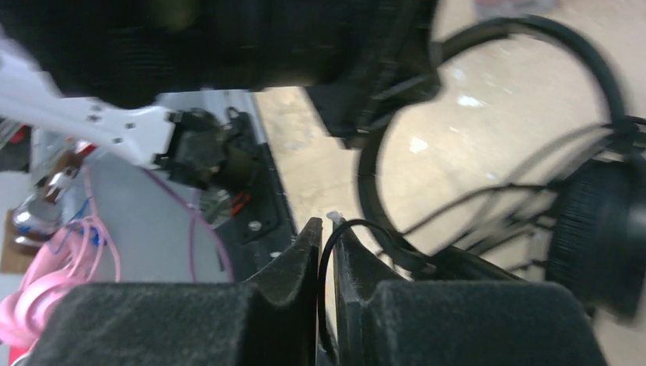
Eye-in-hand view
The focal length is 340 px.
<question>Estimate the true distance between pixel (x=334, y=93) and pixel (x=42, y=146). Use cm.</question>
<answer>123.1 centimetres.</answer>
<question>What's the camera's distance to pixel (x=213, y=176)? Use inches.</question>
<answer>16.4 inches.</answer>
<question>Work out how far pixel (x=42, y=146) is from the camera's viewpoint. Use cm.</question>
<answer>103.4 centimetres.</answer>
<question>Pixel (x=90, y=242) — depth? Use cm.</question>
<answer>60.0 centimetres.</answer>
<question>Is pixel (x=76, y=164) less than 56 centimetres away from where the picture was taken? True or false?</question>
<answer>False.</answer>
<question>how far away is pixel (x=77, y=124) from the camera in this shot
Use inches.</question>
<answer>12.2 inches.</answer>
